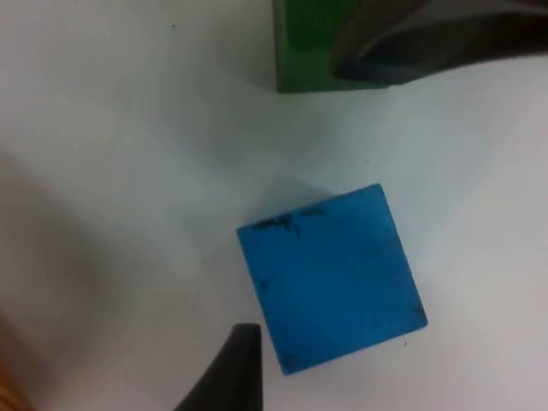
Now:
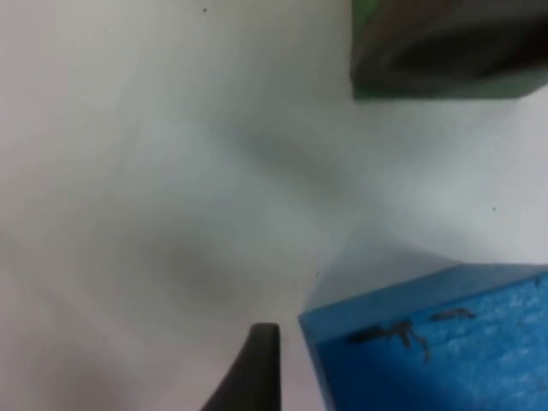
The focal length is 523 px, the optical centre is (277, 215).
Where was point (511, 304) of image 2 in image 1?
[346, 206]
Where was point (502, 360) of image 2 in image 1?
[340, 237]
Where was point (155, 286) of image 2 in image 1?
[143, 214]
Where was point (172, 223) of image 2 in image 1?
[154, 172]
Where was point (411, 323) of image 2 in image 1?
[291, 217]
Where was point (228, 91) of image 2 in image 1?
[191, 82]
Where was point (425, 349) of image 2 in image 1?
[298, 231]
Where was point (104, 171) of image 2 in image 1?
[107, 137]
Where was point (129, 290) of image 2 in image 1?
[125, 216]
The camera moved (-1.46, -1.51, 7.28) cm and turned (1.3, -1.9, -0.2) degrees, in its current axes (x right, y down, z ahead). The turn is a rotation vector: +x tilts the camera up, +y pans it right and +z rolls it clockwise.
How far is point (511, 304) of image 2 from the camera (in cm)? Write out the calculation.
Same point in image 1: (346, 206)
Lens distortion: small
With the camera's turn undone = (346, 206) rotated by (-1.3, 1.9, 0.2) degrees = (364, 218)
Disparity in x = 364 − 511 = -147 px
Pixels from centre = 364 − 277 = 87 px
Depth = (focal length × move right − pixels from centre × move ahead) ÷ disparity = (523 × (-1.46) − 87 × 7.28) ÷ (-147) = (-763.58 − 633.36) ÷ (-147) = -1396.94 ÷ (-147) = 9.5 cm
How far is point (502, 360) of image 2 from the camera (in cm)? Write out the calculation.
Same point in image 1: (340, 237)
Lens distortion: small
With the camera's turn undone = (340, 237) rotated by (-1.3, 1.9, 0.2) degrees = (358, 249)
Disparity in x = 358 − 502 = -144 px
Pixels from centre = 358 − 277 = 81 px
Depth = (focal length × move right − pixels from centre × move ahead) ÷ disparity = (523 × (-1.46) − 81 × 7.28) ÷ (-144) = (-763.58 − 589.68) ÷ (-144) = -1353.26 ÷ (-144) = 9.4 cm
